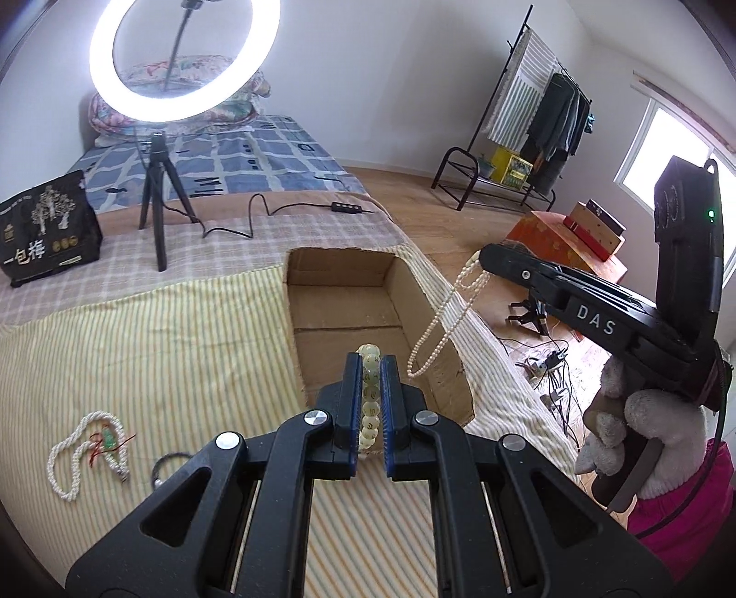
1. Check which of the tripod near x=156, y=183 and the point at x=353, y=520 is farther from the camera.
The tripod near x=156, y=183 is farther.
